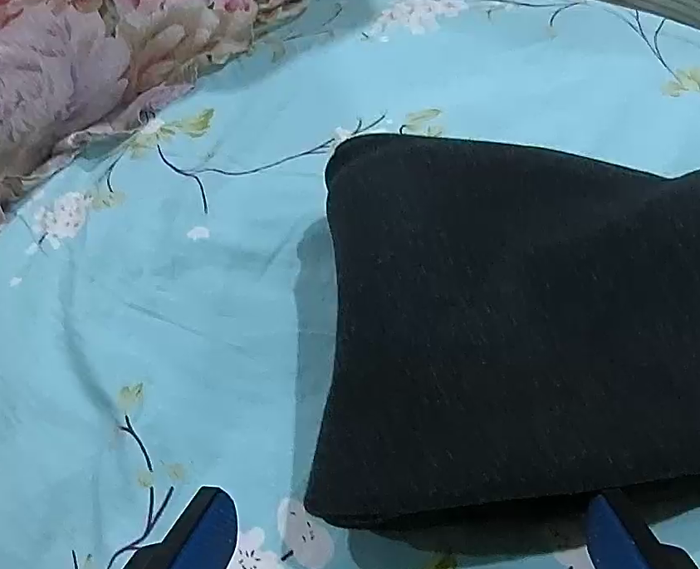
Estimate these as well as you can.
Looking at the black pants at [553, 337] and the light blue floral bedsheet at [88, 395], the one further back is the light blue floral bedsheet.
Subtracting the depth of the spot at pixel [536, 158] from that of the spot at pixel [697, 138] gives 9 cm.
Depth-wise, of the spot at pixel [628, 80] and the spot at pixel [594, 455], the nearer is the spot at pixel [594, 455].
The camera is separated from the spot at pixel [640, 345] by 16 cm.
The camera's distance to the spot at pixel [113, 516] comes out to 18 cm.
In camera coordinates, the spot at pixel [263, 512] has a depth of 18 cm.
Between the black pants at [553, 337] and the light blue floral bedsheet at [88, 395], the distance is 21 cm.
